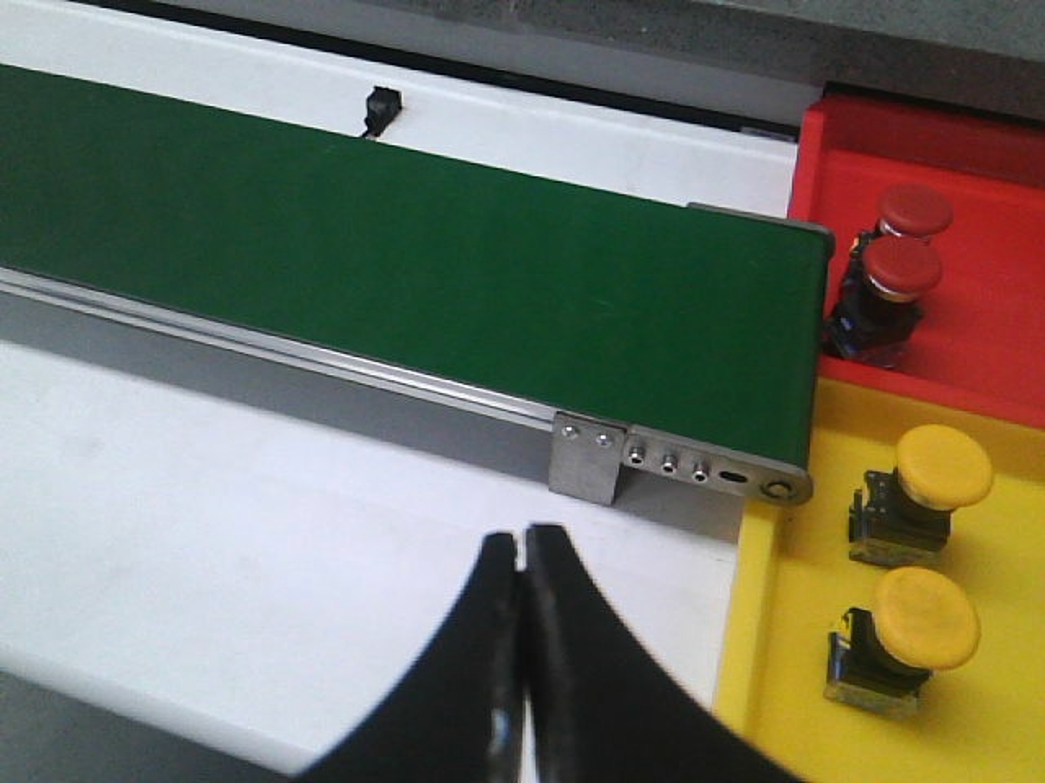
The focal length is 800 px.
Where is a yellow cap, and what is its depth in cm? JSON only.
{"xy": [926, 623], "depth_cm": 29.0}
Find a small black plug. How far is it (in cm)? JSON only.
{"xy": [382, 101], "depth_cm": 59.8}
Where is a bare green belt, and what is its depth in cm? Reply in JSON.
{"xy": [495, 292], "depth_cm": 39.7}
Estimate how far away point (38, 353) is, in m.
0.465
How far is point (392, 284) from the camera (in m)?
0.400
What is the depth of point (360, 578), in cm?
38.0
